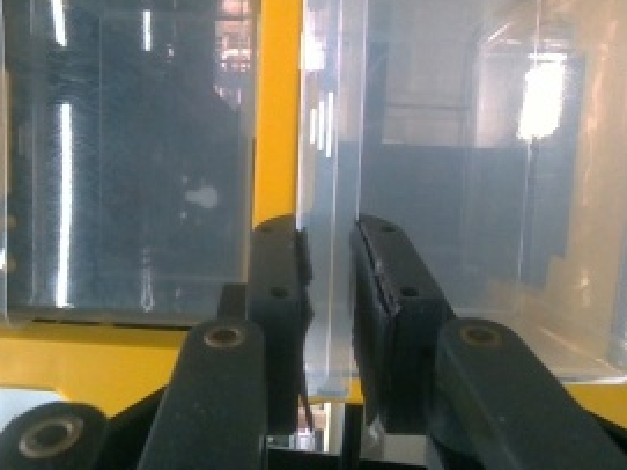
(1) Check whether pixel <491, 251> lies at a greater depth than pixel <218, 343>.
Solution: Yes.
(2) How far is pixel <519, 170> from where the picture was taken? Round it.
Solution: 6 in.
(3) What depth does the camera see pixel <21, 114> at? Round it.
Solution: 6 in.
